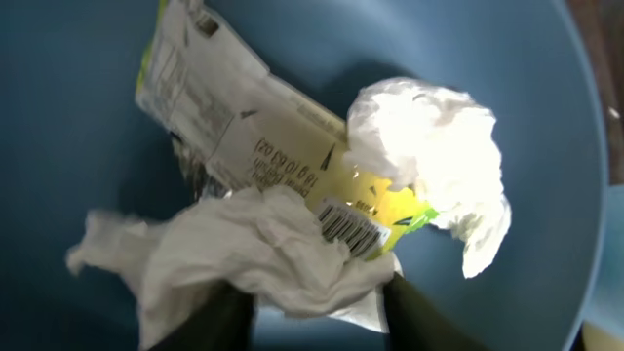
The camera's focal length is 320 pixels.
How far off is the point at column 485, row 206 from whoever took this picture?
107 millimetres
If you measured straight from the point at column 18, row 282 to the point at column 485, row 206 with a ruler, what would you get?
140 millimetres
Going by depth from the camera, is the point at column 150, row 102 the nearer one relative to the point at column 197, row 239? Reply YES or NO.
NO
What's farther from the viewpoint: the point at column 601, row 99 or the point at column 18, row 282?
the point at column 601, row 99
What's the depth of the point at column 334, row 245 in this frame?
87 millimetres
